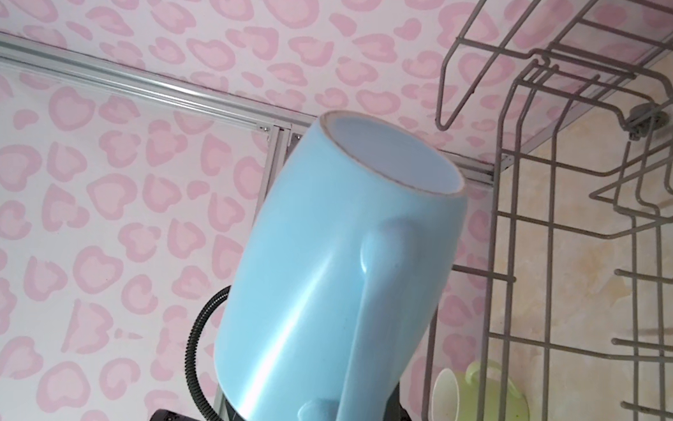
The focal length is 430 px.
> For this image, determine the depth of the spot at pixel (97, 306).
67 cm
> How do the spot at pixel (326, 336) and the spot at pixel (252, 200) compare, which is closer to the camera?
the spot at pixel (326, 336)
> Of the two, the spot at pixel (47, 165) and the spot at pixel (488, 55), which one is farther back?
the spot at pixel (47, 165)
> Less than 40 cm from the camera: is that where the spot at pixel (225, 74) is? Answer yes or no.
no
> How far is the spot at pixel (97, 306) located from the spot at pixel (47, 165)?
23 cm
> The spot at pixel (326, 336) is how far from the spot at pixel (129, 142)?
70 cm
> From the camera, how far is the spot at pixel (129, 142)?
74 cm
